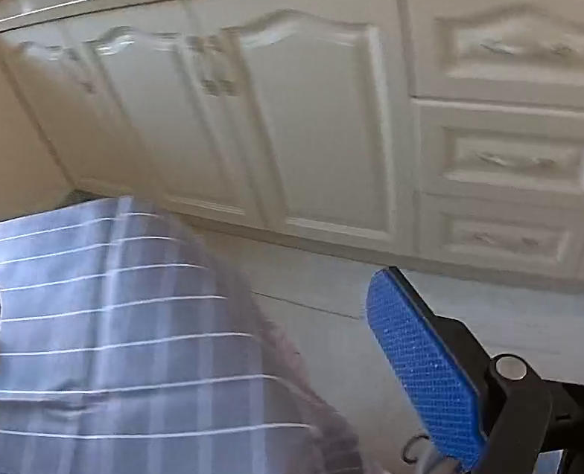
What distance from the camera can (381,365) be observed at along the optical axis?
40.39 inches

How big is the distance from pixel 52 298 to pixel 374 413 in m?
0.776

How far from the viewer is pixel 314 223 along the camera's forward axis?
3.784 feet

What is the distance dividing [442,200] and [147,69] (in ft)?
2.324

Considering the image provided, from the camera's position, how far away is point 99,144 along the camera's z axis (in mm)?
1280

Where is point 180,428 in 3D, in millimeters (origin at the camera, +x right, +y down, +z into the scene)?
(-64, 127, 276)

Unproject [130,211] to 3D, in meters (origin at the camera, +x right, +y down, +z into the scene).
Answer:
(-0.161, -0.023, 0.442)

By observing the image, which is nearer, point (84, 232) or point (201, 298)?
point (201, 298)

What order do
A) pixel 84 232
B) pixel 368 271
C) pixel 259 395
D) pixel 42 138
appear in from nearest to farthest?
pixel 259 395 < pixel 84 232 < pixel 368 271 < pixel 42 138

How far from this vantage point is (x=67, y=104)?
1185 millimetres

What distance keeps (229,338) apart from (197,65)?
0.721 metres

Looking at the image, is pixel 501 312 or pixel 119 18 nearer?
pixel 119 18

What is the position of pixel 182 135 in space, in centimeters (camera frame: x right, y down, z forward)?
(-26.6, -24.8, 108.7)

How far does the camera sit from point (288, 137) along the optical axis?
0.953 m

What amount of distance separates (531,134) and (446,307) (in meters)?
0.497

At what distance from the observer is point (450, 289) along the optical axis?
111.1 cm

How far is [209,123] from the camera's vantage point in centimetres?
101.3

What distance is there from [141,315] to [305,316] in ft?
2.741

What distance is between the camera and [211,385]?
0.295 meters

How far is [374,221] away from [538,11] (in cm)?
60.4

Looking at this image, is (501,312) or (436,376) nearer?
(436,376)

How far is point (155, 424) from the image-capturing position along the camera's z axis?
28.1cm

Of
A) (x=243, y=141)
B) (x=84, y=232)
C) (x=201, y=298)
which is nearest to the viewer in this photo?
(x=201, y=298)
